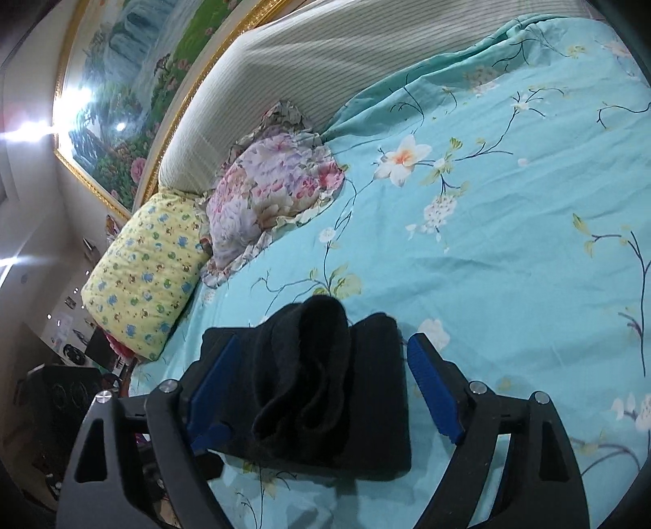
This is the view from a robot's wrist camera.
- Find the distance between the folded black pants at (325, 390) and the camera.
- 0.15m.
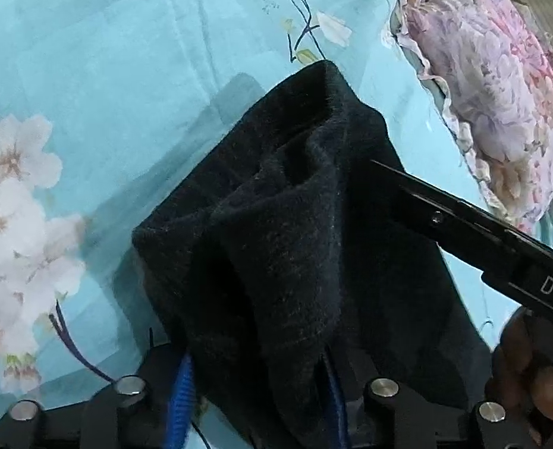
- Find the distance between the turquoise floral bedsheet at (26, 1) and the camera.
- 0.08m.
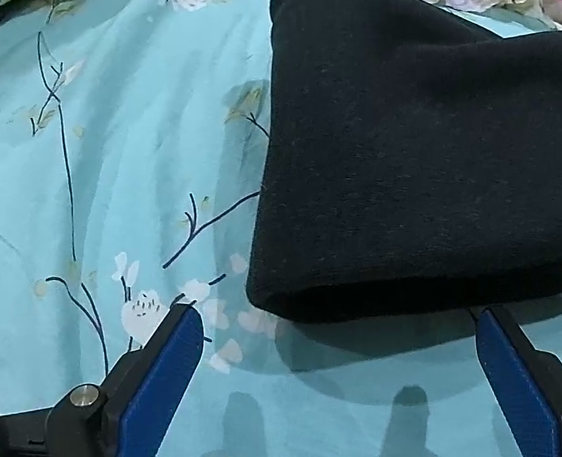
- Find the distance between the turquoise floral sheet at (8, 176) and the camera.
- 0.19m.
